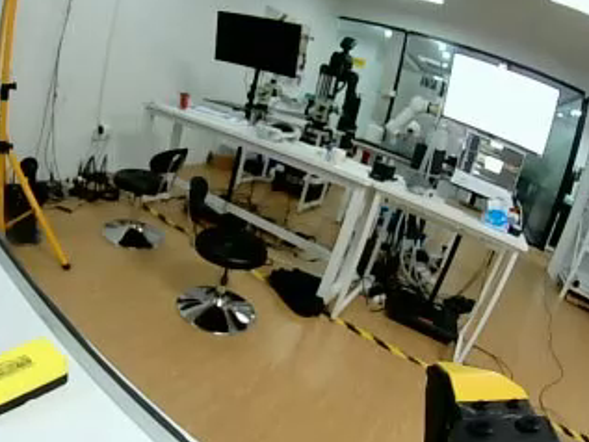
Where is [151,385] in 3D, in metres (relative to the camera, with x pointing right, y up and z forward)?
(-0.485, -0.601, 1.253)

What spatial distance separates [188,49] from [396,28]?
348.4cm

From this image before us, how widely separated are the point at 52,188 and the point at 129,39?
131.9cm

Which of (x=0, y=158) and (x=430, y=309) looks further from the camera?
(x=430, y=309)

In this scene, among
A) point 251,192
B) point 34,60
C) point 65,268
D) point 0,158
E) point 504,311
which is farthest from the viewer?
point 251,192

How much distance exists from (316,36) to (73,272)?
185.15 inches

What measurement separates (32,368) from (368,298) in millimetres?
2184

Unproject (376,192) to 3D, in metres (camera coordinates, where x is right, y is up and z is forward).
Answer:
(0.379, 0.127, 1.774)

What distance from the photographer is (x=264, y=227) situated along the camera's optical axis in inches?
102.79

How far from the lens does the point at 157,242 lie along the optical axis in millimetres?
2233

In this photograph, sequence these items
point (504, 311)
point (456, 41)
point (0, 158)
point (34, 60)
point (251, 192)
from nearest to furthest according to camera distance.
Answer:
1. point (0, 158)
2. point (34, 60)
3. point (504, 311)
4. point (251, 192)
5. point (456, 41)

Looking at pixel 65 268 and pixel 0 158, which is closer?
pixel 0 158

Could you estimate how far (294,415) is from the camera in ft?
4.380

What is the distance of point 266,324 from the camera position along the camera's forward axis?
1.823 metres

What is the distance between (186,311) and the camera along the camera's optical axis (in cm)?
169.6

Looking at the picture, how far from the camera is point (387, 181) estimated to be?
1913 millimetres

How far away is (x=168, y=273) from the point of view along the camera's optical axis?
6.457 feet

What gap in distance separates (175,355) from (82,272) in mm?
697

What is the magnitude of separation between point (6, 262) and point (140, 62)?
2.857 metres

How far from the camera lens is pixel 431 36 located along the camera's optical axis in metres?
5.029

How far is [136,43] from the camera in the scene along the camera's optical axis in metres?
2.704

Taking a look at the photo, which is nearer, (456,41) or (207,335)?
(207,335)

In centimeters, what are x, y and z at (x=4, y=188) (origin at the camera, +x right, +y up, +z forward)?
(-151.2, 16.0, 165.1)
